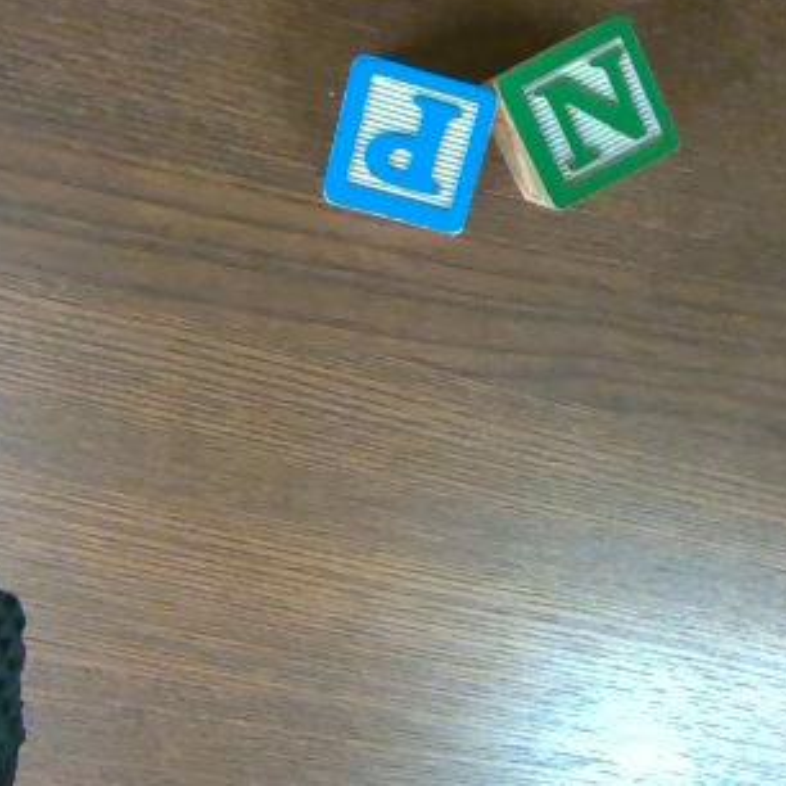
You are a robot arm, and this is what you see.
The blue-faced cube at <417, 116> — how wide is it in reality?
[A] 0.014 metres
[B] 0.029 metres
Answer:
B
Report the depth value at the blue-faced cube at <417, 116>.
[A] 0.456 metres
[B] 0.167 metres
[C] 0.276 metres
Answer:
B
